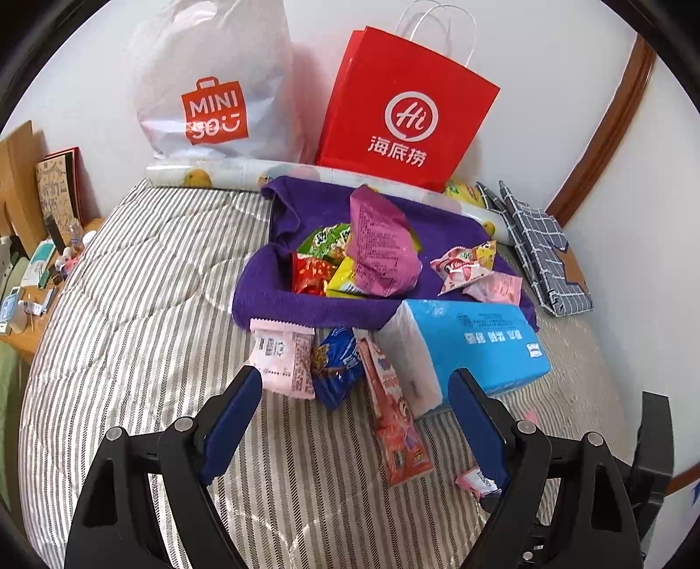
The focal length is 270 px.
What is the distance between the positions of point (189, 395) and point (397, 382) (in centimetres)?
15.5

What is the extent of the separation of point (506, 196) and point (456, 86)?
0.253 metres

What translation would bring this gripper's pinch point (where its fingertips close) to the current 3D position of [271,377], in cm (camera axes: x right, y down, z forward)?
(-5.5, 1.7, 3.4)

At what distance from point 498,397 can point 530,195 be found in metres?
0.630

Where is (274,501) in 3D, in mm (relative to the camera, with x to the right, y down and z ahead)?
(-52, 130, 131)

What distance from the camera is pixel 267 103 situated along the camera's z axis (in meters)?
0.262

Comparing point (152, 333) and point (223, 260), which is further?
point (223, 260)

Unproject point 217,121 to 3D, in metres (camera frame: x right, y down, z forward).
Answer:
(-0.182, -0.233, 0.264)

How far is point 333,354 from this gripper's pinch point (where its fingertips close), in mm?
74

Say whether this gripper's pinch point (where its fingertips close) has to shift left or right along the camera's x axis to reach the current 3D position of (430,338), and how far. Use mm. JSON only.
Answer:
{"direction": "right", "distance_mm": 54}

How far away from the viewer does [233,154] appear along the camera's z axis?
306mm

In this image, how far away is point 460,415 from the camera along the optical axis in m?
0.095

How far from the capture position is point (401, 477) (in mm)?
160

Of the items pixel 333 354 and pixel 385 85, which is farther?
pixel 385 85

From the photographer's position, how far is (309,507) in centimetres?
13.5

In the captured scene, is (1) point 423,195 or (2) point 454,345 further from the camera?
(1) point 423,195

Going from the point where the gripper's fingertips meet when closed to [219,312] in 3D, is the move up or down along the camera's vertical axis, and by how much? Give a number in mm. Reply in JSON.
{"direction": "up", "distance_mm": 22}

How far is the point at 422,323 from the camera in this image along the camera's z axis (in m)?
0.195

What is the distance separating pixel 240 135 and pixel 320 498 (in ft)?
1.313

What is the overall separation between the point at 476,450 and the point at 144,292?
27.2 cm

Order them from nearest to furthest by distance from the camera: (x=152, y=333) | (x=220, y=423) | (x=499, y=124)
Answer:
(x=220, y=423)
(x=152, y=333)
(x=499, y=124)

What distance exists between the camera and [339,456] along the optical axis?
166 mm

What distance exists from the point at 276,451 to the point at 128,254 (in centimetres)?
24.8

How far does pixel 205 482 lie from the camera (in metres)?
0.053

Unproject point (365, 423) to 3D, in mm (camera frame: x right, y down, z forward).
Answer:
(7, 95, 189)

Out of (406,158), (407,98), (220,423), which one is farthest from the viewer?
(406,158)

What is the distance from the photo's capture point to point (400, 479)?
6.27 inches
